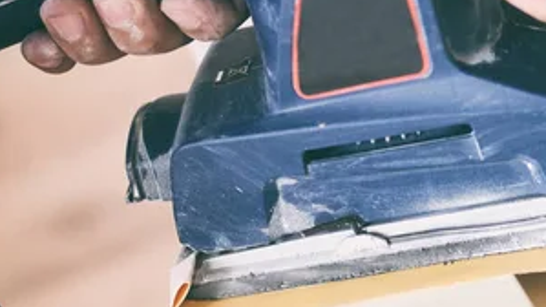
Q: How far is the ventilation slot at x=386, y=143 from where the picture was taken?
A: 57.6 cm.
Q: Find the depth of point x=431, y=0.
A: 54.0 cm.
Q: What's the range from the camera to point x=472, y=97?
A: 55.9 cm.
